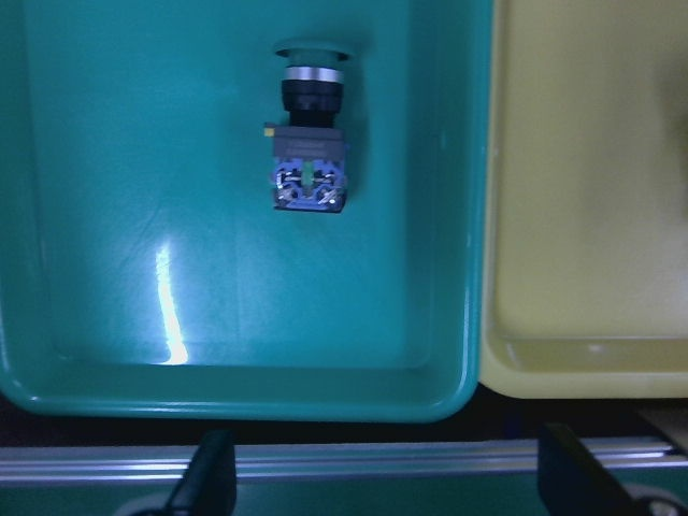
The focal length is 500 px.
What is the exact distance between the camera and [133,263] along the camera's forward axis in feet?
0.894

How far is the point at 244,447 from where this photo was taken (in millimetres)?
230

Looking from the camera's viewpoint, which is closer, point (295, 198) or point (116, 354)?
point (295, 198)

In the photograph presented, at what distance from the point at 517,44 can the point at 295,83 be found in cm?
11.8

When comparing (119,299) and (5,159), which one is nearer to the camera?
(5,159)

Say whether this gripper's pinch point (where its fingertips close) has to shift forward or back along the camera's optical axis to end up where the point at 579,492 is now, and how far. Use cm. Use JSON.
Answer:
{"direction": "back", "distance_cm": 4.2}

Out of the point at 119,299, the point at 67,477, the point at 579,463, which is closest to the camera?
the point at 579,463

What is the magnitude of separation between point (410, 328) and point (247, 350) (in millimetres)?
91

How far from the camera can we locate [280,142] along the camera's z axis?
0.246 meters

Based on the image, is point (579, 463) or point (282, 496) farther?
point (282, 496)

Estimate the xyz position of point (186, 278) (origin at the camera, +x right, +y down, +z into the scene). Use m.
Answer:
(-0.088, 0.011, 0.274)

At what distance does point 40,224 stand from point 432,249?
20.3 centimetres

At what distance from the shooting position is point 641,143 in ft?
0.904

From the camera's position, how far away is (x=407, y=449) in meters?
0.228

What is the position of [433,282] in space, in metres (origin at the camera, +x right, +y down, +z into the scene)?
(0.048, 0.013, 0.274)

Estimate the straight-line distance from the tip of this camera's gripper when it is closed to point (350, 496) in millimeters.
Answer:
83

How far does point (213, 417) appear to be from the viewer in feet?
0.839

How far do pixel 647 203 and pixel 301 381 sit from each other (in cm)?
21.8

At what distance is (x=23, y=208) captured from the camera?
247 mm

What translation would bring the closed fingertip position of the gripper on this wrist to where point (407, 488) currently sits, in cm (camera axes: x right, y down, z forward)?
(1.6, 4.6, 6.5)

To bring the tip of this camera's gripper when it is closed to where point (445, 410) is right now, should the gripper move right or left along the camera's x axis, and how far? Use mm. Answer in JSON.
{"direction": "right", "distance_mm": 39}

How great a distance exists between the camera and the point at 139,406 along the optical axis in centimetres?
25.5

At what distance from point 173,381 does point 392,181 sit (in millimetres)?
159

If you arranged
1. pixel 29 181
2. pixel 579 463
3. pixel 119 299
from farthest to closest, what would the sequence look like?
pixel 119 299, pixel 29 181, pixel 579 463

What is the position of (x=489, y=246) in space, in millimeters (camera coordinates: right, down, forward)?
(75, -6, 261)

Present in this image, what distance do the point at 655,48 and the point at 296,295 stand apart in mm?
234

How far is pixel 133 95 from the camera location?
0.258 m
